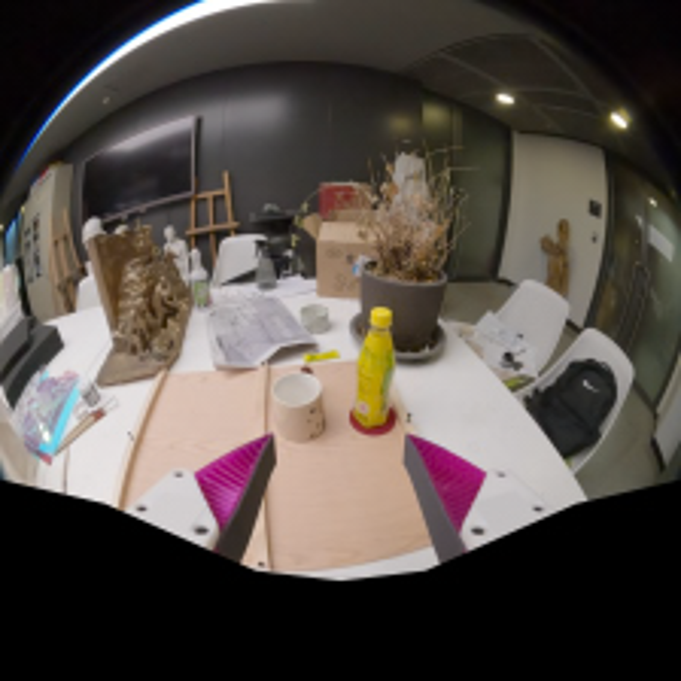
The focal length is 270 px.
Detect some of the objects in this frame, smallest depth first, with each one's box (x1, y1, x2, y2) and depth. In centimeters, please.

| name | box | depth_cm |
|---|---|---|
| wooden board | [268, 362, 432, 572] | 35.8 |
| yellow bottle | [353, 307, 395, 429] | 39.4 |
| white ceramic mug | [271, 371, 325, 444] | 40.8 |
| wooden board | [122, 368, 268, 569] | 46.3 |
| bronze relief sculpture | [85, 228, 192, 386] | 55.4 |
| newspaper | [207, 295, 316, 368] | 74.8 |
| cardboard box | [316, 222, 377, 298] | 87.9 |
| white chair | [496, 280, 569, 374] | 115.1 |
| white chair | [213, 234, 268, 286] | 176.2 |
| wooden easel | [185, 170, 240, 268] | 211.5 |

